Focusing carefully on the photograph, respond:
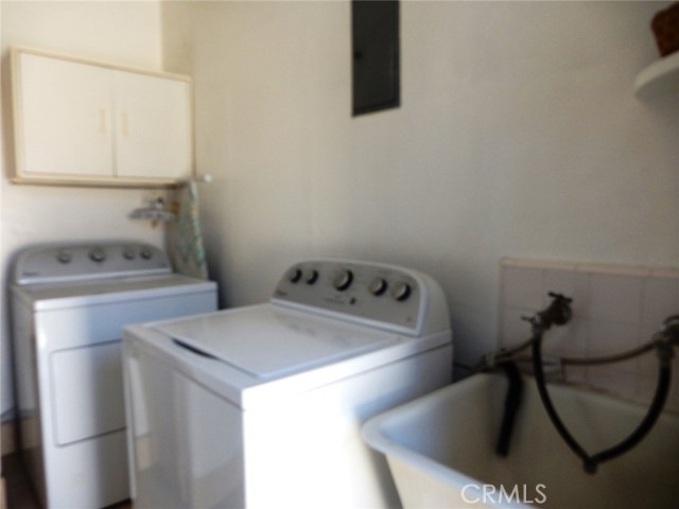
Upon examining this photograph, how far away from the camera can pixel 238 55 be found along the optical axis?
213cm

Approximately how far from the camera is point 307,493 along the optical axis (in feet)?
3.22

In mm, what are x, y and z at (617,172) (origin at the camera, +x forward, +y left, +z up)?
(1059, -627, 185)

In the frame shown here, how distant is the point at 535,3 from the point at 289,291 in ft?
3.54

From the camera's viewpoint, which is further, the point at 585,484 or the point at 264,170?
the point at 264,170

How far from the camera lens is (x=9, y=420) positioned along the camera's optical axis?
2256 millimetres

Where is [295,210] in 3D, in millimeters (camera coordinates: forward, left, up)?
(1903, 178, 178)

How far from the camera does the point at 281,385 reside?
918 millimetres

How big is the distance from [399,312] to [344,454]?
39cm

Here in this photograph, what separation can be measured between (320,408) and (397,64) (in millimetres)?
1087

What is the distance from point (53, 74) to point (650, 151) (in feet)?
7.28

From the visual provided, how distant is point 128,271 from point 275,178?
36.4 inches

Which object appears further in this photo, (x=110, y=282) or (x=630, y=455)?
(x=110, y=282)

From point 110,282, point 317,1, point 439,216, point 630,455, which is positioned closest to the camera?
point 630,455

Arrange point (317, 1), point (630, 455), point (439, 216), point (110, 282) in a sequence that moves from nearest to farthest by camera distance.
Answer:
point (630, 455) → point (439, 216) → point (317, 1) → point (110, 282)

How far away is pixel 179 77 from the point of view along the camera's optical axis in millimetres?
2387

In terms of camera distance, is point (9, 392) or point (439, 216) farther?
point (9, 392)

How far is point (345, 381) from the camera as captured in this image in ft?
3.35

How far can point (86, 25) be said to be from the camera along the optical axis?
7.82ft

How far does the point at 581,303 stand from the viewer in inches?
44.1

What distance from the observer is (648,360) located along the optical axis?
1.02 metres

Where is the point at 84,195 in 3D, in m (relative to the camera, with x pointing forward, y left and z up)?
(2.38, 1.29, 0.30)

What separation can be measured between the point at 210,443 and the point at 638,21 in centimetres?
127
